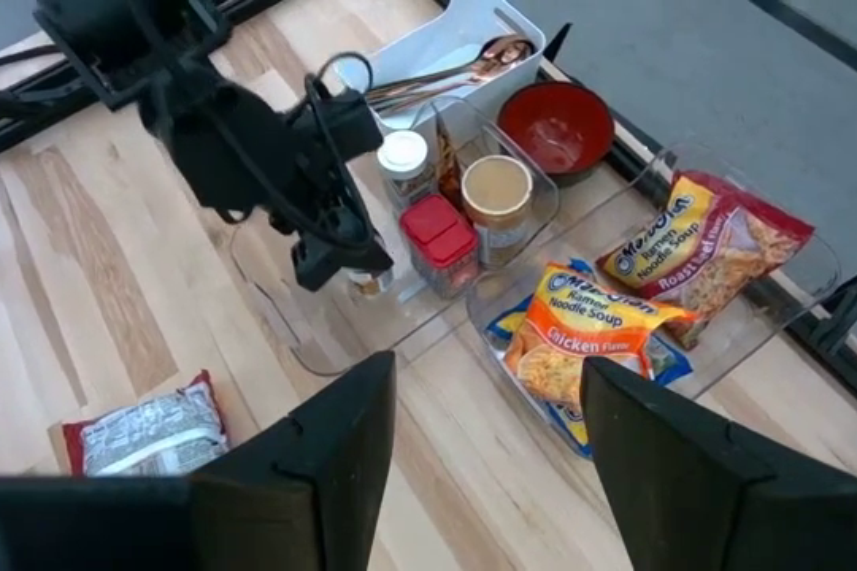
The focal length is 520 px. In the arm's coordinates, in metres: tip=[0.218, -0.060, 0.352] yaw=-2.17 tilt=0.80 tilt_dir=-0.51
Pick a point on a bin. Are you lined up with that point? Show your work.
Bin: at (316, 343)
Spot straight below the gripper: (494, 492)
Offset right in the picture ≈ -0.170 m
Offset up in the picture ≈ 0.138 m
Picture right, in the arm's axes = (cos(yaw), sin(yaw)) = (cos(-2.17), sin(-2.17)) = (-0.564, -0.826)
Picture up, in the arm's axes = (-sin(yaw), cos(yaw)) = (0.826, -0.564)
Move = offset right × picture right + offset up × picture up = -0.170 × (-0.564, -0.826) + 0.138 × (0.826, -0.564) = (0.210, 0.063) m
Goal = tip + move = (0.218, -0.060) + (0.210, 0.063) = (0.428, 0.003) m
Length of the move = √(0.210² + 0.063²) = 0.219 m
Lined up (within 0.02 m)? 0.219 ≥ 0.02, so no
